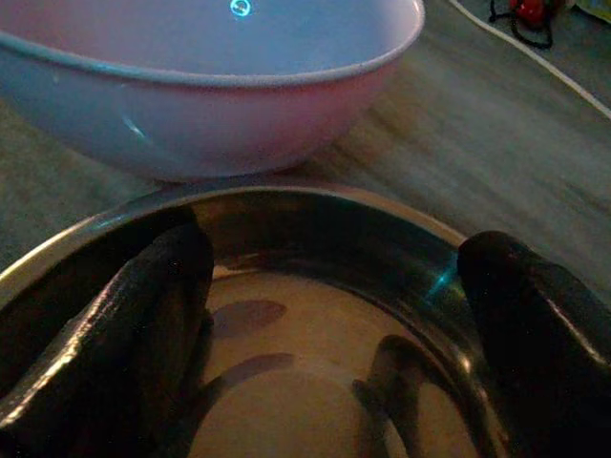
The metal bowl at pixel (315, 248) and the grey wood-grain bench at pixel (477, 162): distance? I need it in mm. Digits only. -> 111
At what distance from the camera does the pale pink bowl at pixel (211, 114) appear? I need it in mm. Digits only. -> 86
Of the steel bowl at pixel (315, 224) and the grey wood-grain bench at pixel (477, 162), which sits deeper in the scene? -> grey wood-grain bench
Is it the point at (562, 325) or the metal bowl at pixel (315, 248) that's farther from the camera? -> metal bowl at pixel (315, 248)
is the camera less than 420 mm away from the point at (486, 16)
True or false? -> True.
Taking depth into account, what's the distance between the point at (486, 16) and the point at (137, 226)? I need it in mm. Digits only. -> 336
